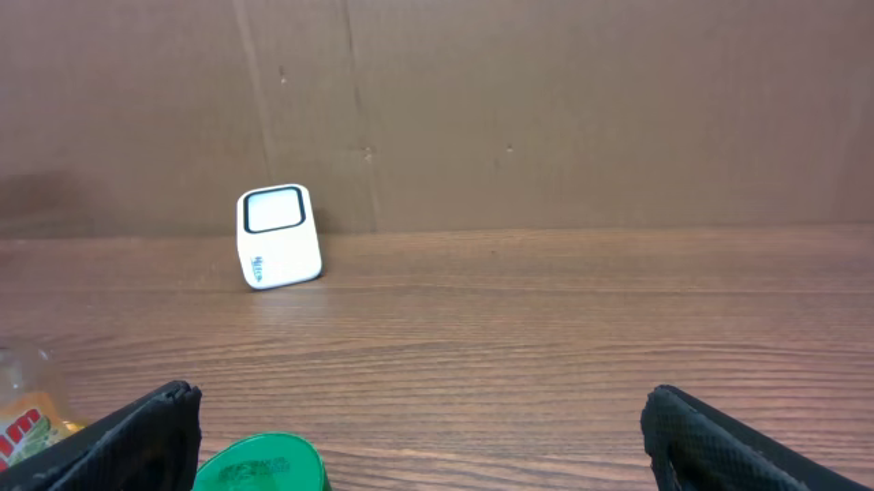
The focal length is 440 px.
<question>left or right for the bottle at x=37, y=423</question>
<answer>Left</answer>
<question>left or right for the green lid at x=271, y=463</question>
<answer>Left</answer>
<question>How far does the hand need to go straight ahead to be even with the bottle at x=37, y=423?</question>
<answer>9.4 centimeters</answer>
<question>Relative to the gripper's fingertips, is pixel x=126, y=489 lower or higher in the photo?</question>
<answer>Lower</answer>
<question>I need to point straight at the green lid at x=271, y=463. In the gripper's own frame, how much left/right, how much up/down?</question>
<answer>Left: 7.7 centimeters, then down: 10.9 centimeters</answer>
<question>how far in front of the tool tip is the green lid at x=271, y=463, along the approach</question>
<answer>7.3 centimeters</answer>
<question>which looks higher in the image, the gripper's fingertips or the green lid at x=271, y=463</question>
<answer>The gripper's fingertips</answer>
